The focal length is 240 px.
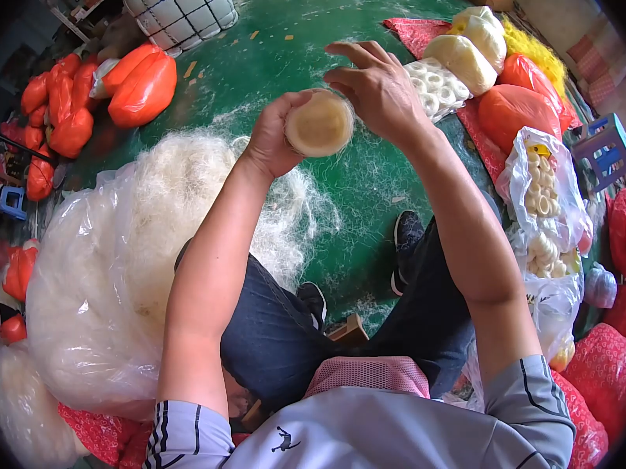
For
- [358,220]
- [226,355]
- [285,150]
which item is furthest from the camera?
[358,220]

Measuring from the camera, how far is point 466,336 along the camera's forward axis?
1.046 ft

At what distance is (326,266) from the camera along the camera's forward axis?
32.60 inches

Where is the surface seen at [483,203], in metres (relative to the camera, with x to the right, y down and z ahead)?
(0.204, -0.038, 0.234)

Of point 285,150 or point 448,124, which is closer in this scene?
point 285,150

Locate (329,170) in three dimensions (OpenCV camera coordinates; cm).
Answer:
(6.0, -23.9, 87.6)

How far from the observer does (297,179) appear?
75.9cm

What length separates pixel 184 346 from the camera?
0.725 feet

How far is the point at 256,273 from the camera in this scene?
1.240 ft

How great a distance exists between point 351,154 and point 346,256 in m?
0.386

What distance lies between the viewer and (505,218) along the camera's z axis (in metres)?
0.791

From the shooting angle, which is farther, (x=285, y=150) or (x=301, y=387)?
(x=301, y=387)

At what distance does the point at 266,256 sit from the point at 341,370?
0.433 meters

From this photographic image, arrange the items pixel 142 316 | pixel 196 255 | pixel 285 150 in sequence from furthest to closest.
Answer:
pixel 142 316, pixel 285 150, pixel 196 255

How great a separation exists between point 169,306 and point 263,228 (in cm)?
48.5

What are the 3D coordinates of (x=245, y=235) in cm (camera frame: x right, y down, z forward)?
(-8.7, 0.1, 30.1)

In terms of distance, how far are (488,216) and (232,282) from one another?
32.4 cm

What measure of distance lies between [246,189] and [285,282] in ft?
1.787

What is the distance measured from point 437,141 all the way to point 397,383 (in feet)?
1.118

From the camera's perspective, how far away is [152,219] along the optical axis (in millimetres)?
623

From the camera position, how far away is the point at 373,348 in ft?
1.355

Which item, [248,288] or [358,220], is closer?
[248,288]

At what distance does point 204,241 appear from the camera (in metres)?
0.270
